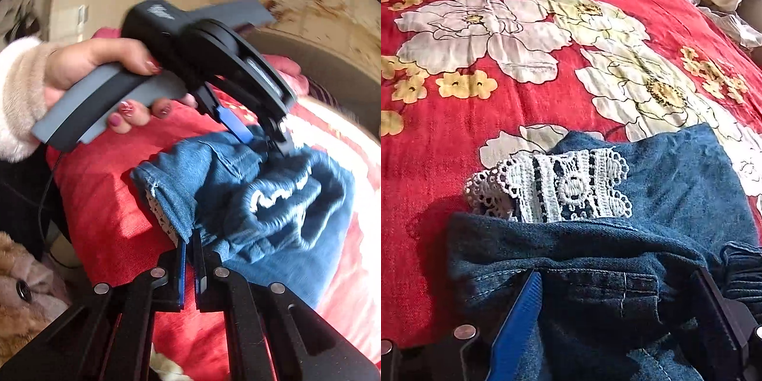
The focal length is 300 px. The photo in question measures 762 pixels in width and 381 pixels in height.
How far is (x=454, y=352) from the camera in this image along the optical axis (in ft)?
0.217

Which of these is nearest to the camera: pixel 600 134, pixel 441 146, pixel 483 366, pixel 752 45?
pixel 483 366

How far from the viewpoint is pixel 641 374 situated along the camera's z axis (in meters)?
0.087

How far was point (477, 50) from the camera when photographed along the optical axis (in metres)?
0.209

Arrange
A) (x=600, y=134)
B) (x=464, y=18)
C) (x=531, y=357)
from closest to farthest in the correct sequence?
1. (x=531, y=357)
2. (x=600, y=134)
3. (x=464, y=18)

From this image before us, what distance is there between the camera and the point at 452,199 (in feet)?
0.476

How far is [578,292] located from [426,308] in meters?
0.071

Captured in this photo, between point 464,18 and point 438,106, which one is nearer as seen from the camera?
point 438,106

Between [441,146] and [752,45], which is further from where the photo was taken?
[752,45]

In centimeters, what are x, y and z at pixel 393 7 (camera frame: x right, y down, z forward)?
(-19.0, -18.5, 22.1)

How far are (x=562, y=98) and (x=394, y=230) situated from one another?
0.471ft

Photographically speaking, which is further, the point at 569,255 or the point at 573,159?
the point at 573,159

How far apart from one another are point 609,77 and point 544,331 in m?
0.213

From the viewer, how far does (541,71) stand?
219 millimetres

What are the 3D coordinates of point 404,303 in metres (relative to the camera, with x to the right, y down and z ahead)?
(-0.076, 0.048, 0.111)

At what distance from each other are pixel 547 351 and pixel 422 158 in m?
0.119

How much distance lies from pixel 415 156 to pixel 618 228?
4.65 inches

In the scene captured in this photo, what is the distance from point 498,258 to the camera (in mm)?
105

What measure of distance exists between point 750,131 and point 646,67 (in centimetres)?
13.5

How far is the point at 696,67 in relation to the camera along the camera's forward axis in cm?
33.4

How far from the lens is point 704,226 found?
0.520ft

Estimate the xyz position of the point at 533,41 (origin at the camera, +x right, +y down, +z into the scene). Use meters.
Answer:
(-0.036, -0.130, 0.237)

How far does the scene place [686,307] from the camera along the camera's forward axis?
99mm
